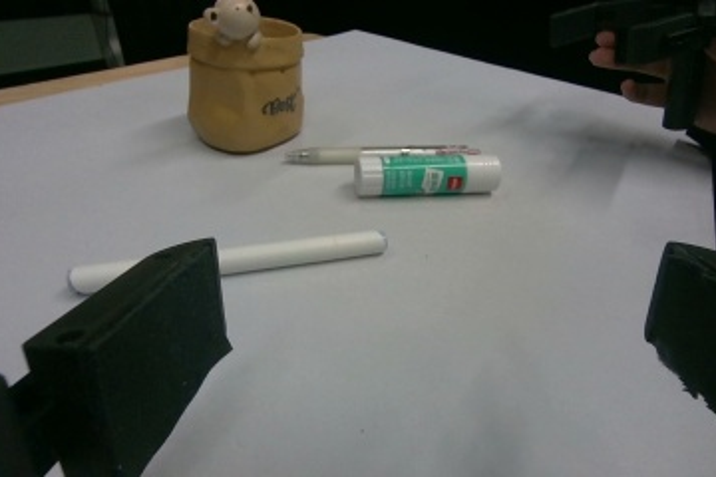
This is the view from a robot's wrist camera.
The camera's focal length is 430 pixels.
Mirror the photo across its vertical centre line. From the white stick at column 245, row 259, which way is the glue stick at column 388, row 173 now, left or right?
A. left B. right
A
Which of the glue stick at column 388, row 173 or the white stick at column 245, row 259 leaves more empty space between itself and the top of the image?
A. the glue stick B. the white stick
B
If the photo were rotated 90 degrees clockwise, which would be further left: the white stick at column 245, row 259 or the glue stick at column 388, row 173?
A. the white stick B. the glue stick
A
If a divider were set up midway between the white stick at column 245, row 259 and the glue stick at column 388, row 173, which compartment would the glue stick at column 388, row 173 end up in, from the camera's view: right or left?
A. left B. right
B
